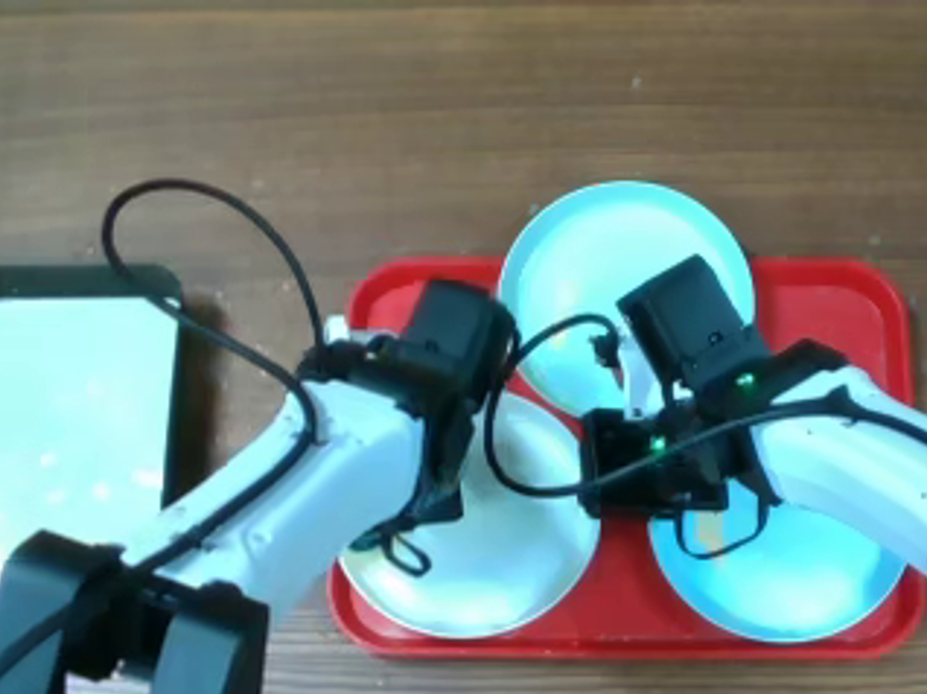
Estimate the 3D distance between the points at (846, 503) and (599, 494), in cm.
22.8
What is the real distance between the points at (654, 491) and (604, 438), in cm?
4.5
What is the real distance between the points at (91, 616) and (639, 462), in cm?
40.2
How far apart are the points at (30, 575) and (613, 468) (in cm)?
42.7
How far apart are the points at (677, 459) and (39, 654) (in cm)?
42.6
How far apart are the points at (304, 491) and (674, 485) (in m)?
0.317
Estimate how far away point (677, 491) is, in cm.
82.1
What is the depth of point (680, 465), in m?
0.797
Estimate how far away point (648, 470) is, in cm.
82.1
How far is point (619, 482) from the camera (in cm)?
83.0
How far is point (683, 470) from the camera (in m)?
0.798
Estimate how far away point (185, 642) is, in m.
0.452
